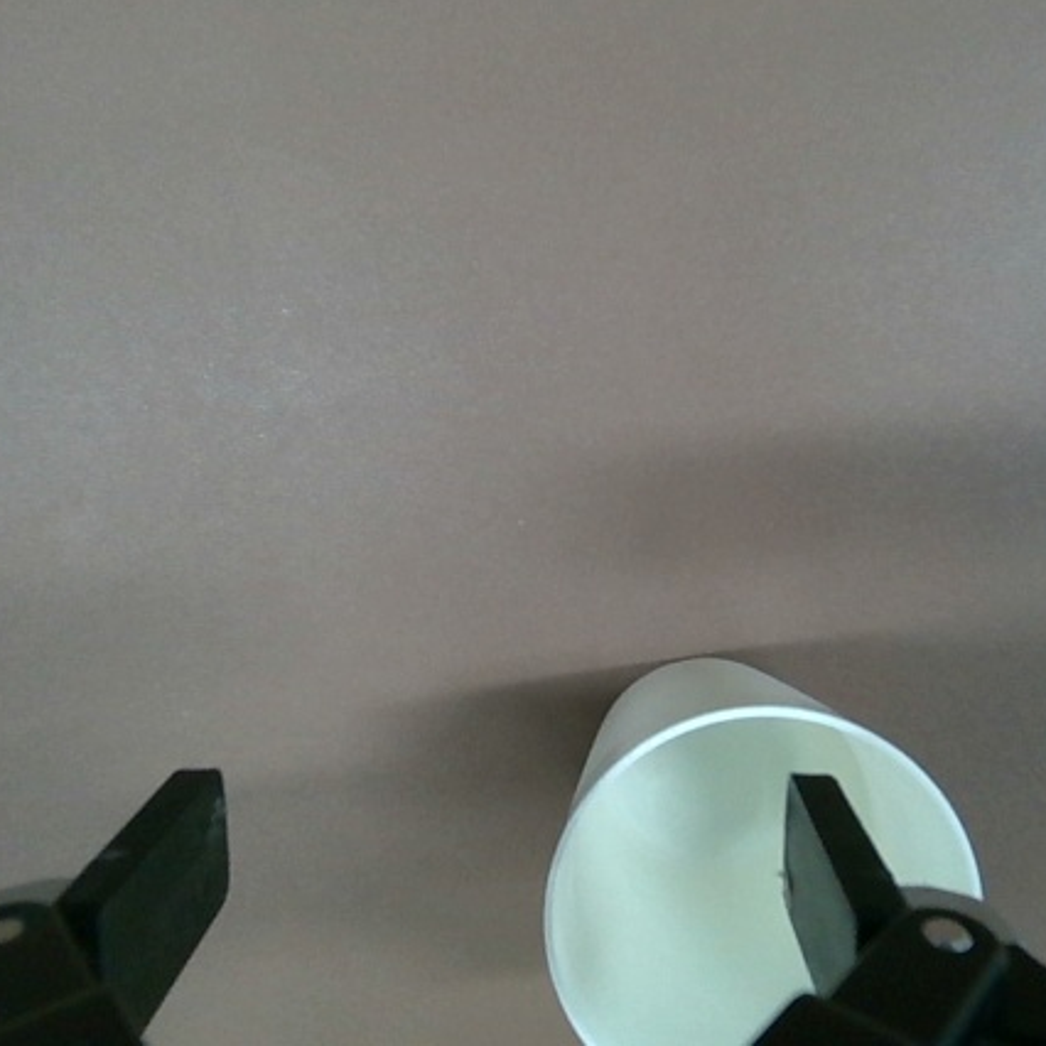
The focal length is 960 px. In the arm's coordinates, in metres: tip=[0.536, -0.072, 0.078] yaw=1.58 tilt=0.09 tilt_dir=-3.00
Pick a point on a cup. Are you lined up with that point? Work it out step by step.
Cup: at (696, 949)
Going straight down, the gripper lands at: (530, 705)
Offset right in the picture ≈ 0.039 m
Offset up in the picture ≈ -0.048 m
Picture right, in the arm's axes = (cos(yaw), sin(yaw)) = (cos(1.58), sin(1.58)) = (-0.009, 1.000)
Picture up, in the arm's axes = (-sin(yaw), cos(yaw)) = (-1.000, -0.009)
Move = offset right × picture right + offset up × picture up = 0.039 × (-0.009, 1.000) + (-0.048) × (-1.000, -0.009) = (0.048, 0.039) m
Goal = tip + move = (0.536, -0.072) + (0.048, 0.039) = (0.584, -0.033) m
Distance to move = √(0.048² + 0.039²) = 0.062 m
Lined up (within 0.02 m)? 0.062 ≥ 0.02, so no
